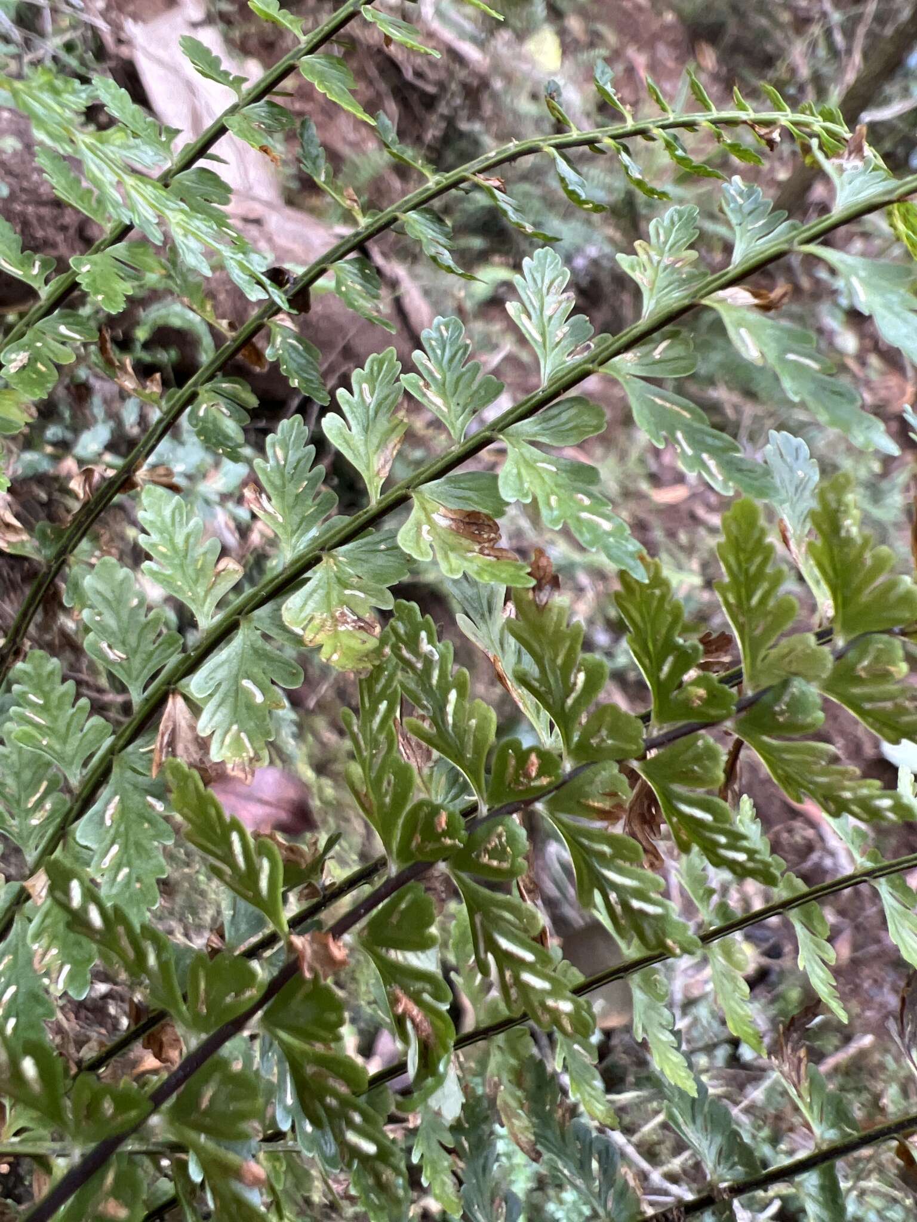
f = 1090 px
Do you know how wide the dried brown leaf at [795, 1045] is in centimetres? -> 0.6
